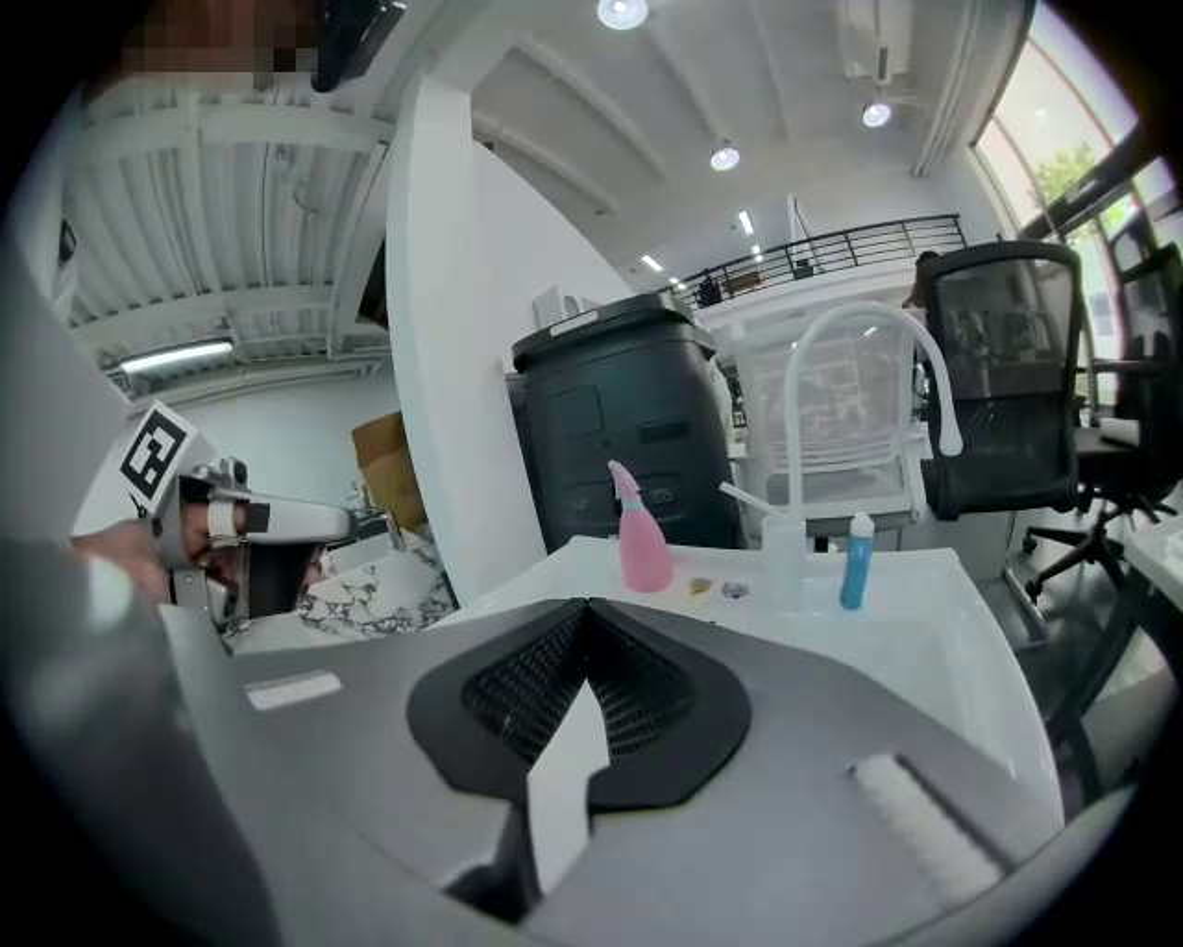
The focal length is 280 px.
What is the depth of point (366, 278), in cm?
159.5
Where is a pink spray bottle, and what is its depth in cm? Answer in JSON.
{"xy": [647, 563], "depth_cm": 41.1}
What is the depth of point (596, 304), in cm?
225.9
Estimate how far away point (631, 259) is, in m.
4.928
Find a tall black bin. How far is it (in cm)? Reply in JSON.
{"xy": [618, 383], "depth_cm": 66.5}
